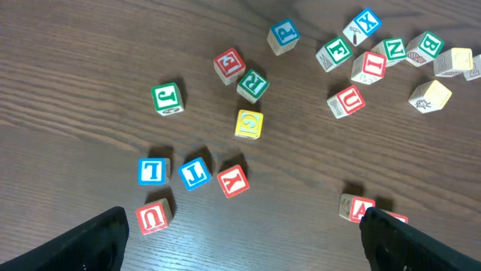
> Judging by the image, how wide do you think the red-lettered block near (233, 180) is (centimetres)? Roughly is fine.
3
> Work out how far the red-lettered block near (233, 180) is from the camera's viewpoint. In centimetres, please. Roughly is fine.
29
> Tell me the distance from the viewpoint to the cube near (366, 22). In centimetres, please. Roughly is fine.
32
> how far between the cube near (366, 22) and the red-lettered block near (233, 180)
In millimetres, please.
267
